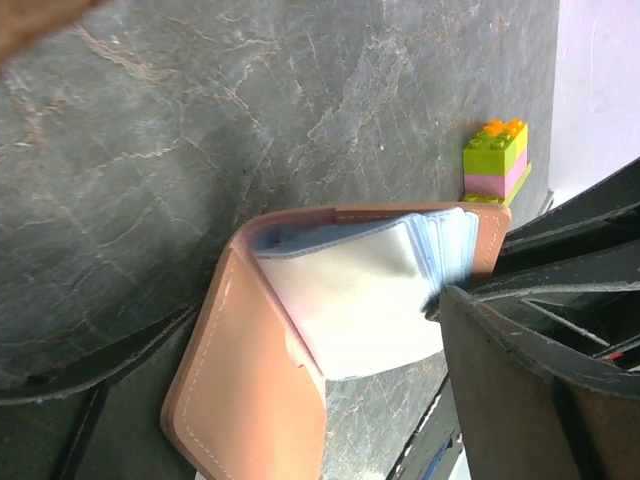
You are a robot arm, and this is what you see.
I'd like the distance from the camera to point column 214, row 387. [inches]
Depth: 4.5 inches.

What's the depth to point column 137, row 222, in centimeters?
About 12.5 centimeters.

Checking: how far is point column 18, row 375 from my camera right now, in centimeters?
I'd say 10.7 centimeters.

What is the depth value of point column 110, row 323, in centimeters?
Depth: 12.3 centimeters.

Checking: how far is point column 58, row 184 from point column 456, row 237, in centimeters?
That's roughly 11.5 centimeters.

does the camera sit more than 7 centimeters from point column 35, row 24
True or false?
true

